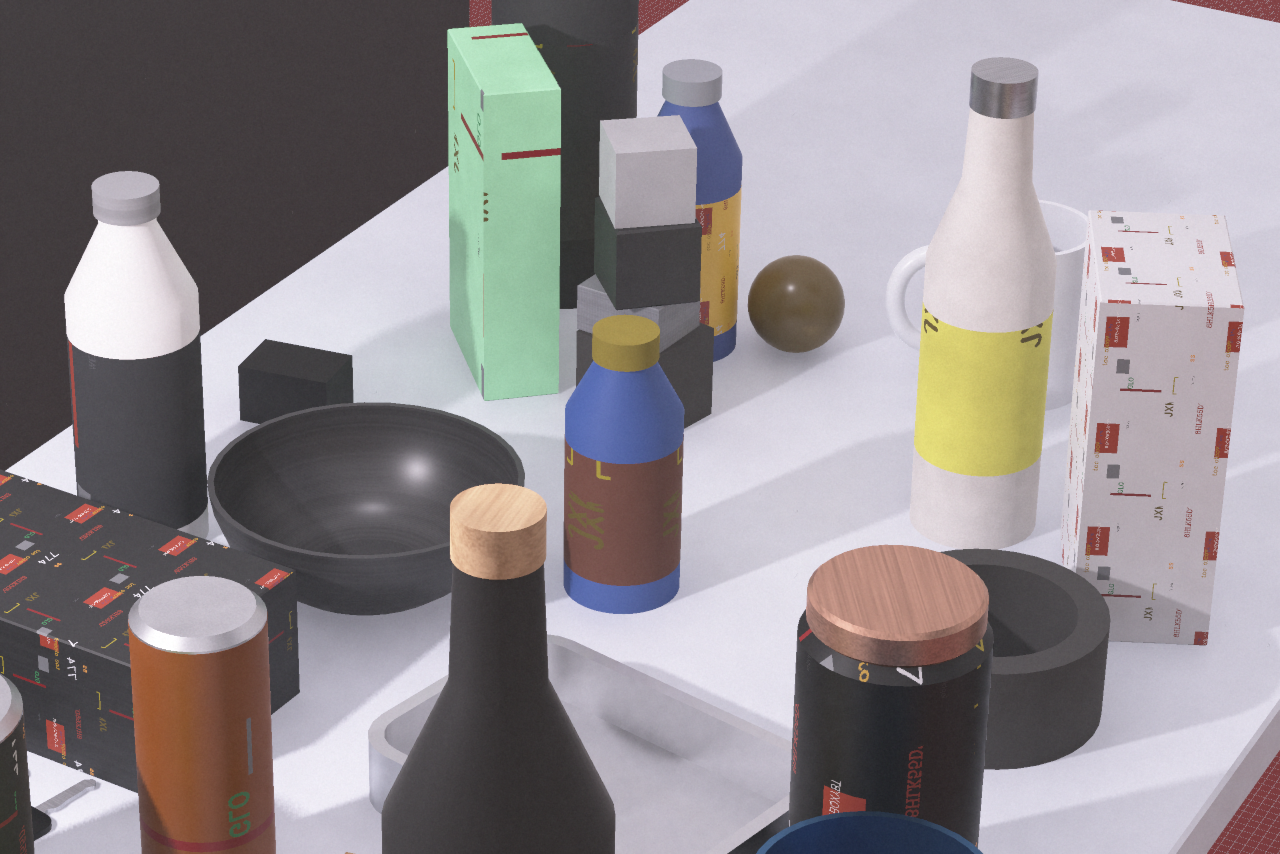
Which is the far one, the bottle at x=986, y=330 or pixel x=17, y=831? Reply in plain English.

Comparing pixel x=17, y=831 and the bottle at x=986, y=330, the more distant object is the bottle at x=986, y=330.

Which is the far one, the ball at x=796, y=303 or pixel x=777, y=77? Reply in plain English.

Comparing pixel x=777, y=77 and the ball at x=796, y=303, the more distant object is pixel x=777, y=77.

Next: pixel x=1269, y=598 or pixel x=216, y=761, which is closer to the camera? Reply in plain English.

From the camera's viewpoint, the closer of pixel x=1269, y=598 and pixel x=216, y=761 is pixel x=216, y=761.

Tell me the depth offset from pixel x=0, y=590 to pixel x=735, y=162. Reply in plain English.

The additional distance from the camera to pixel x=735, y=162, beyond pixel x=0, y=590, is 29 centimetres.

Looking at this photo, what's the depth of the block at x=292, y=380? Reply in plain English.

From the lens, the block at x=292, y=380 is about 176 centimetres away.

I'd like to know the distance between the bottle at x=986, y=330 and the box at x=504, y=210. Reply in plain English.

The straight-line distance between the bottle at x=986, y=330 and the box at x=504, y=210 is 26 centimetres.

Give me the depth of the box at x=504, y=210. Reply in plain English.

The distance between the lens and the box at x=504, y=210 is 176 centimetres.

